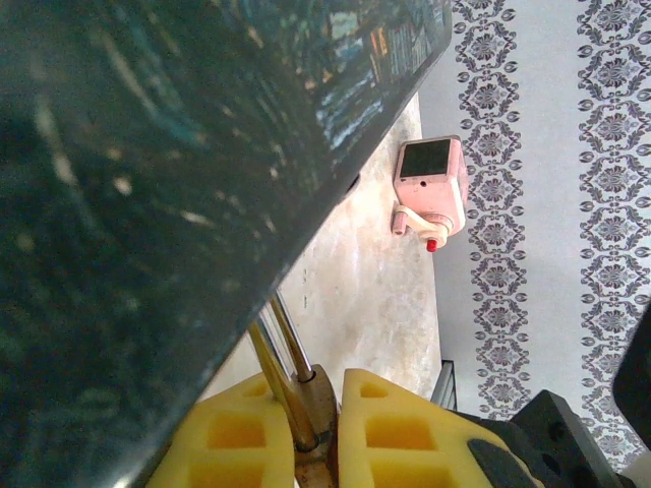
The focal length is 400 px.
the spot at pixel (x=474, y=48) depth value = 50 cm
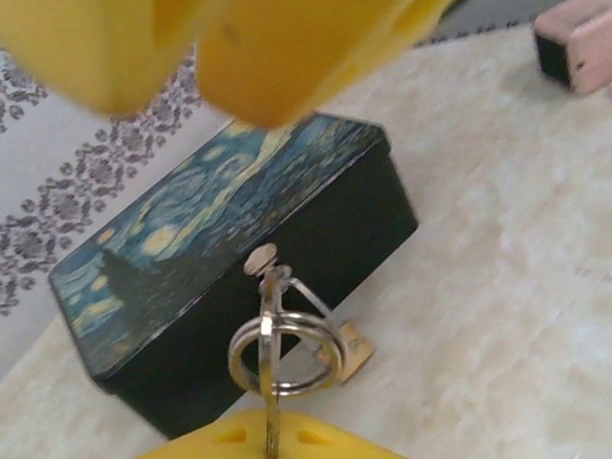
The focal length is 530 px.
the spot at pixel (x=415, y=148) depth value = 47 cm
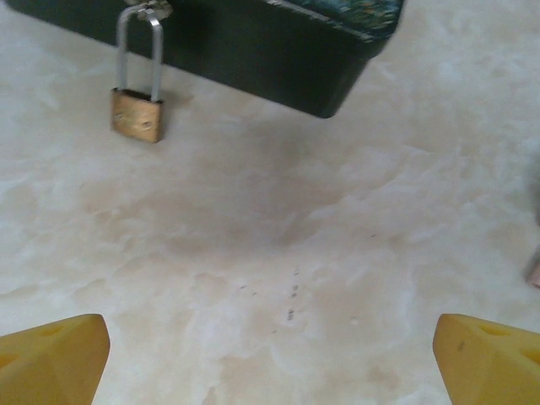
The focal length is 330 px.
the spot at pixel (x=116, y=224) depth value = 20 cm
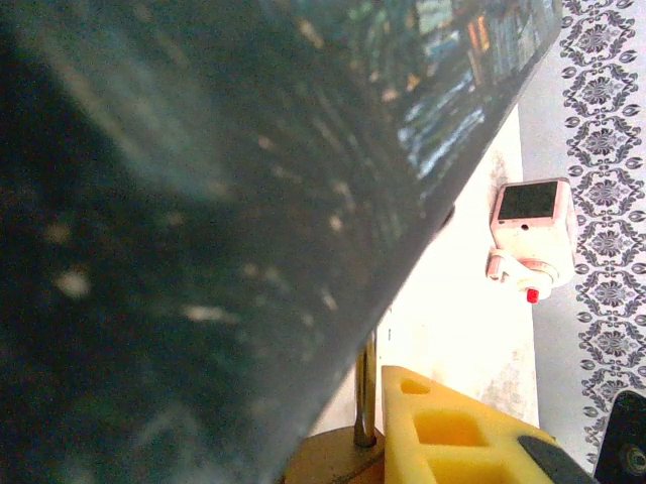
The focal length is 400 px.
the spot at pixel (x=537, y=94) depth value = 50 cm
